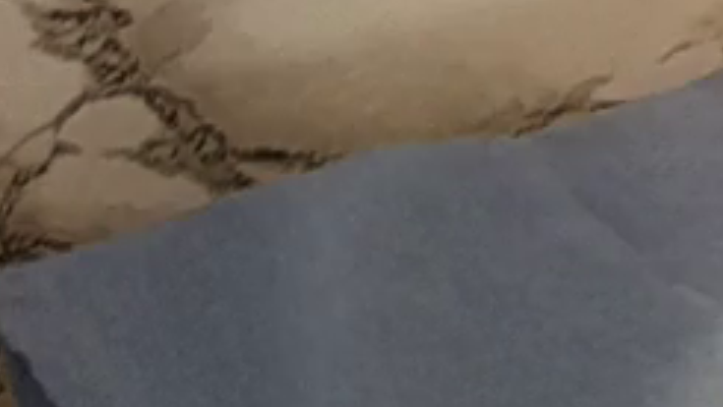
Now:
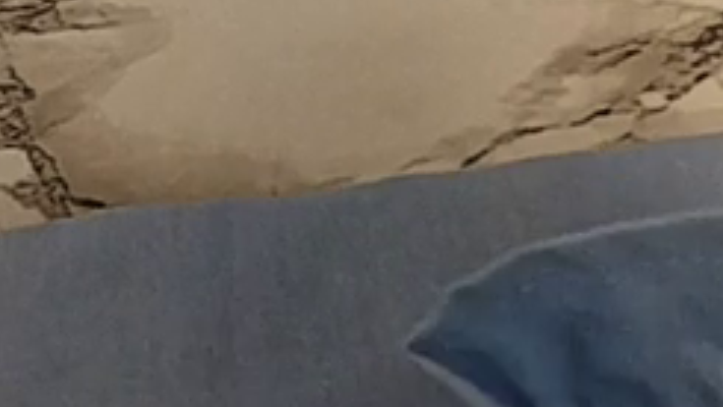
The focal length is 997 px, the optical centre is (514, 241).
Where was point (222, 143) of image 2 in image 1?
[429, 50]
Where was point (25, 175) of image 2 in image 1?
[152, 131]
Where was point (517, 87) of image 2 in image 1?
out of view
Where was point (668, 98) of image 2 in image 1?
out of view
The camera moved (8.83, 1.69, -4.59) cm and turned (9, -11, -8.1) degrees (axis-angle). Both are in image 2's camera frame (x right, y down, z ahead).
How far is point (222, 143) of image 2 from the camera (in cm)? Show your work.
In image 1: (429, 50)
Lens distortion: too large to triangulate
Estimated depth ~ 22.1 cm
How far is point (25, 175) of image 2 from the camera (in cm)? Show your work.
In image 1: (152, 131)
Lens distortion: too large to triangulate
Estimated depth ~ 21.7 cm
